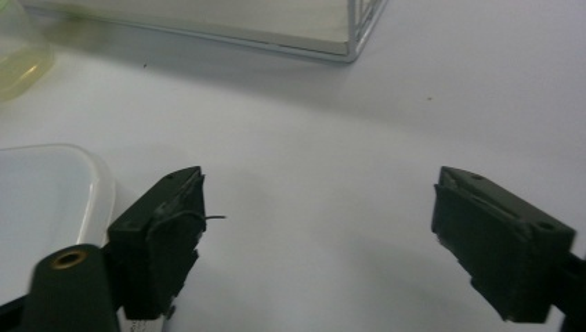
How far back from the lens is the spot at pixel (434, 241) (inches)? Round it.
It's 5 inches away.

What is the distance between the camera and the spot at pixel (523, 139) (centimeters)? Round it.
About 15 centimeters.

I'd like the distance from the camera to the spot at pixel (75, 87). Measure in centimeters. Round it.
Looks like 24 centimeters.

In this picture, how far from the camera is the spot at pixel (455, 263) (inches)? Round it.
Depth: 5 inches.

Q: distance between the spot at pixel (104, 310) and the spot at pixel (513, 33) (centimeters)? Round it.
24 centimeters

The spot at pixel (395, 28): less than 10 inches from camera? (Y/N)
Y.

